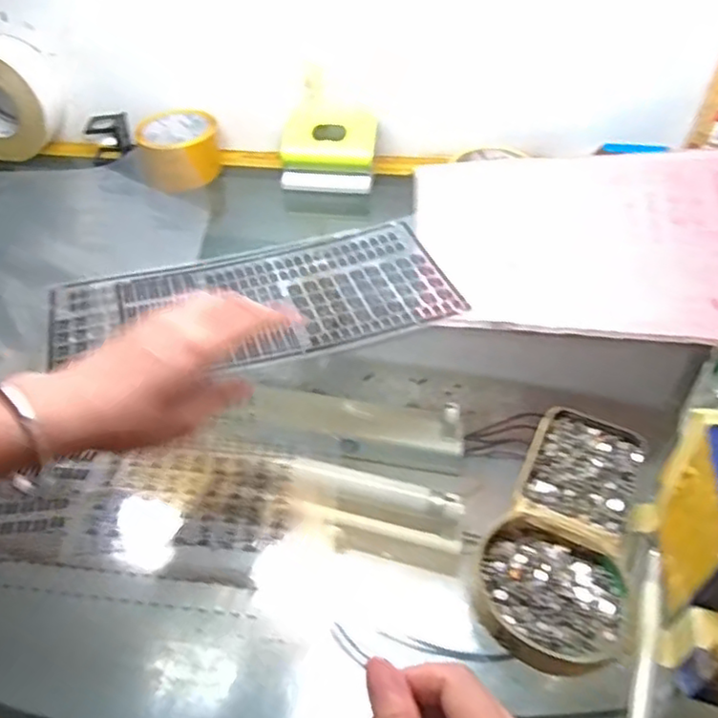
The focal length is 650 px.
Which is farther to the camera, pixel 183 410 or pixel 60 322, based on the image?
pixel 60 322

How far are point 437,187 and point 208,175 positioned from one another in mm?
265

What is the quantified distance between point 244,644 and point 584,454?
321 millimetres

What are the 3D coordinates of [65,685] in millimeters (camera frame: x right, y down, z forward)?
(-292, 318, 624)

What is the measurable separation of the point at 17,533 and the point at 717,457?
0.420 meters

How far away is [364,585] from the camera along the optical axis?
1.938ft

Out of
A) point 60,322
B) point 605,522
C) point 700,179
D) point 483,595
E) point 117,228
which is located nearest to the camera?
point 483,595

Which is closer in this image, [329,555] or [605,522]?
[605,522]

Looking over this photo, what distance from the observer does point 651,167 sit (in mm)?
681

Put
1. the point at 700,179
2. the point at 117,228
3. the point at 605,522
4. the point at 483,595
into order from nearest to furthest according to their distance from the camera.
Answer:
the point at 483,595 → the point at 605,522 → the point at 700,179 → the point at 117,228

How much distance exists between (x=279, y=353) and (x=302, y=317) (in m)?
0.046

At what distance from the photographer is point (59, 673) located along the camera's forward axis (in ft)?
2.064

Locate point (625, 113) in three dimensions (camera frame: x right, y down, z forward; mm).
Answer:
(291, -282, 774)

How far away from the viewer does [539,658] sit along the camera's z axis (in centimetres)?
37.9

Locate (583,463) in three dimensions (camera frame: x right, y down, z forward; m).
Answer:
(0.140, 0.065, 0.465)

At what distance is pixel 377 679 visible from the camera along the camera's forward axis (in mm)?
315

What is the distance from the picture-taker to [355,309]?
576 millimetres

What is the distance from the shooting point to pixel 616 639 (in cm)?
38.7

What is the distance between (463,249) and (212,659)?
0.436 meters

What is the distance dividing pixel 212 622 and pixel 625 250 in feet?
1.627

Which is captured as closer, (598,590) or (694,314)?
(598,590)

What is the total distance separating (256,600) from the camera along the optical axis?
1.899ft

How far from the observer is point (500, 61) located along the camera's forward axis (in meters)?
0.834
